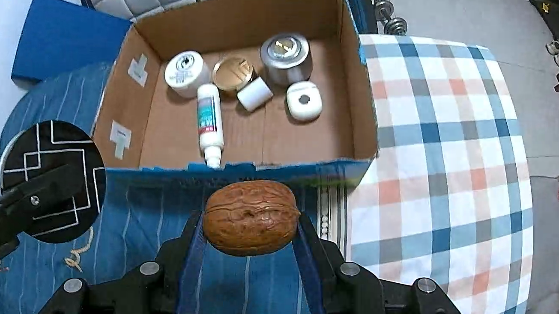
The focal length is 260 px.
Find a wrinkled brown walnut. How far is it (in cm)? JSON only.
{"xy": [251, 217], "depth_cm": 9.2}
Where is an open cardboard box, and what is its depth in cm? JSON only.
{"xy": [362, 117], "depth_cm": 26.0}
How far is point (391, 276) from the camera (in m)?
0.252
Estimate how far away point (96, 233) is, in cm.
36.8
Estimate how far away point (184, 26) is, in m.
0.374
